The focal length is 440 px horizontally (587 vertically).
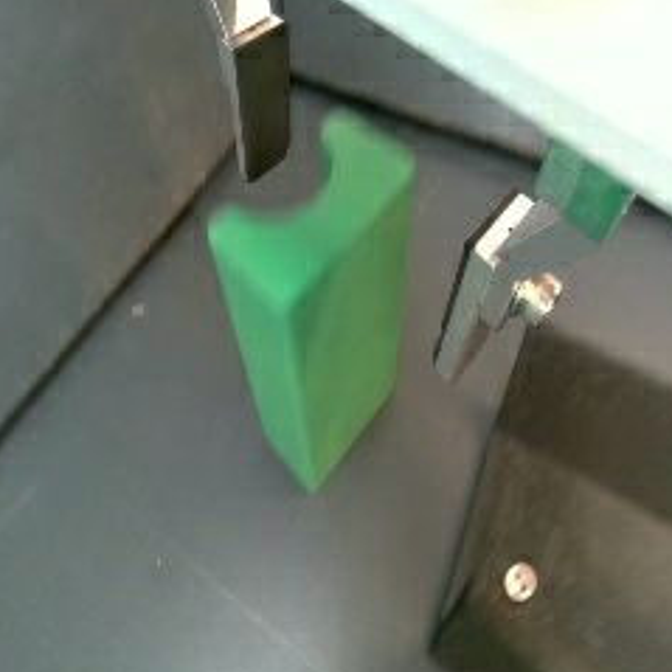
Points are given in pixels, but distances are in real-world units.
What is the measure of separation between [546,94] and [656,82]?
0.013 m

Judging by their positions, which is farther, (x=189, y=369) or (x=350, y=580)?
(x=189, y=369)

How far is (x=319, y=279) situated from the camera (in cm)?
12.2

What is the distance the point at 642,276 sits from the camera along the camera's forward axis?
0.243 meters

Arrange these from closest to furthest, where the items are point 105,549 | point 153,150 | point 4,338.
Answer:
point 105,549, point 4,338, point 153,150

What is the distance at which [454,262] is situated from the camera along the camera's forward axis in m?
0.254

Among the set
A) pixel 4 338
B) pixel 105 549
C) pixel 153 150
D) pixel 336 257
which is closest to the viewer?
pixel 336 257

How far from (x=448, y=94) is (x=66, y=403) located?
27.3 centimetres

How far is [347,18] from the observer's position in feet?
1.045

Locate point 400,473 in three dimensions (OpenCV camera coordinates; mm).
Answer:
(29, 46, 199)

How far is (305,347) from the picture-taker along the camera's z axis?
13.2cm

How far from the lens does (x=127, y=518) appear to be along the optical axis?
19.4 cm

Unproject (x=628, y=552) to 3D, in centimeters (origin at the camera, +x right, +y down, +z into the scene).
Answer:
(11.3, 6.3, 17.3)

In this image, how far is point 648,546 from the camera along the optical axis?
6.85 inches

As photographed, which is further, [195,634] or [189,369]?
[189,369]

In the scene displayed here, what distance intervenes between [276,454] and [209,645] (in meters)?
0.065

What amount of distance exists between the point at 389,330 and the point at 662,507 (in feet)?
0.392

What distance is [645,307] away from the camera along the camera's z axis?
233mm

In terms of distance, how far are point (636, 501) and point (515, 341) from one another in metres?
0.074

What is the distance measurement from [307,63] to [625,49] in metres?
0.308

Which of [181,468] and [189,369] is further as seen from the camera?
[189,369]

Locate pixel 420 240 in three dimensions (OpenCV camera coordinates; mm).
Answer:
(50, -42, 262)

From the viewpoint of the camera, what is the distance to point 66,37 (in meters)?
0.234
